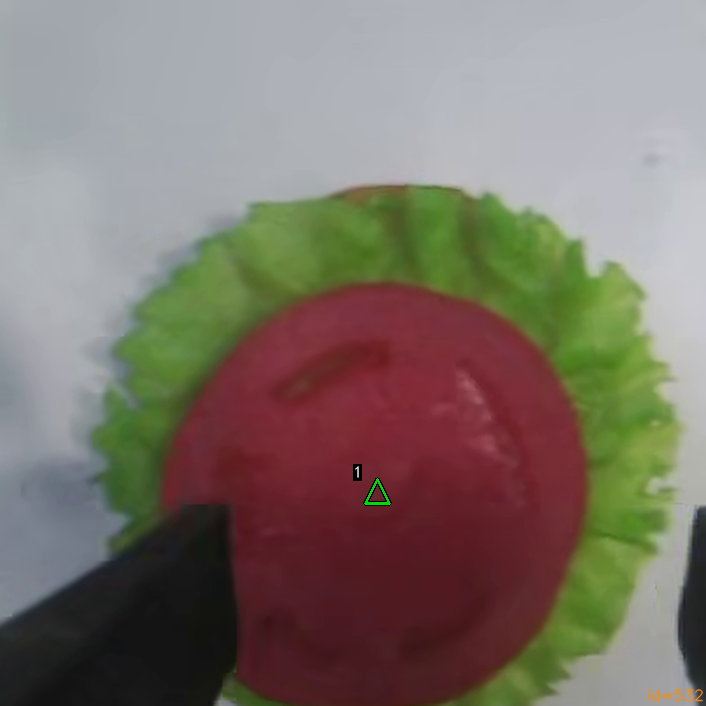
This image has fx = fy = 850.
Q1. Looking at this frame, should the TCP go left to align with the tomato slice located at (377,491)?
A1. Yes.

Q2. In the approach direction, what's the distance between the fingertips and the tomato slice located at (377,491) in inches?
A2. 1.1 in.

